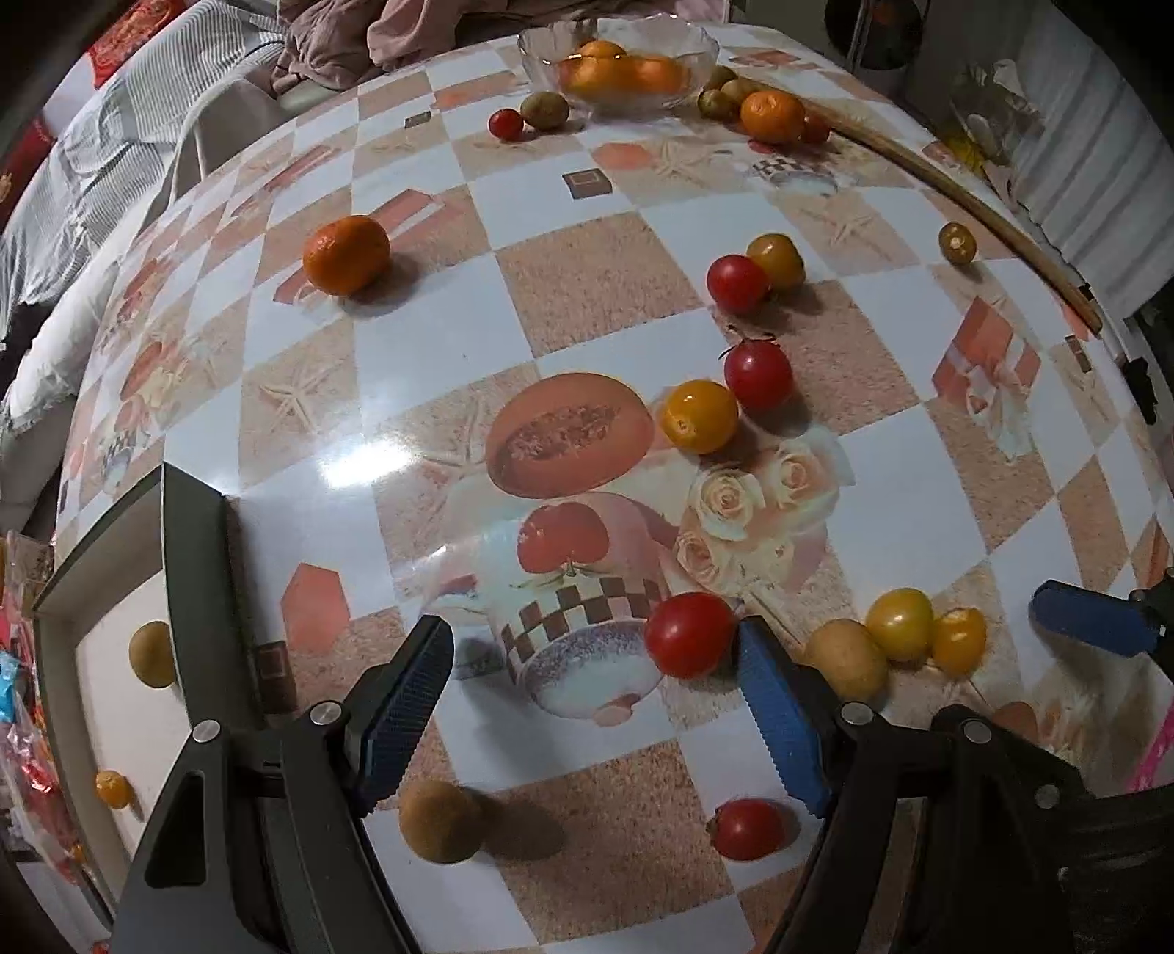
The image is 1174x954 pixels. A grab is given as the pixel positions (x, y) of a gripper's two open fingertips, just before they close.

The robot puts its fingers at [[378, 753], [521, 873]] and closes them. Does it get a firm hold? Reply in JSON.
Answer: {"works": true}

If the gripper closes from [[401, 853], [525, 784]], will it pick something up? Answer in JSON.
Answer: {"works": true}

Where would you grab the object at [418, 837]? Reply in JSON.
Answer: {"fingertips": [[390, 757], [514, 863]]}

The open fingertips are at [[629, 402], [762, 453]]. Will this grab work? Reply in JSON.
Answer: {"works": true}

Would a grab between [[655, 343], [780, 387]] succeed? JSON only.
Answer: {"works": false, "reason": "misses"}

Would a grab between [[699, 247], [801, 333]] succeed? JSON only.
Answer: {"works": true}

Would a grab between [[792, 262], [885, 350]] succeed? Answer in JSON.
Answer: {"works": false, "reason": "finger_hits_object"}

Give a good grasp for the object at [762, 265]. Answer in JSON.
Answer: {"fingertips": [[714, 251], [794, 324]]}

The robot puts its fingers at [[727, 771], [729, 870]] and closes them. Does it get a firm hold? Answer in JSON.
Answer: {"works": true}

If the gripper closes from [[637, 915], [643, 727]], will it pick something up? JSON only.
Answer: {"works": false, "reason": "misses"}

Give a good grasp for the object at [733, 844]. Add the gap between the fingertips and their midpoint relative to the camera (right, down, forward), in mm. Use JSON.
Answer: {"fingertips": [[676, 857], [801, 781]], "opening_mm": 43, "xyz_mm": [43, 92, 101]}

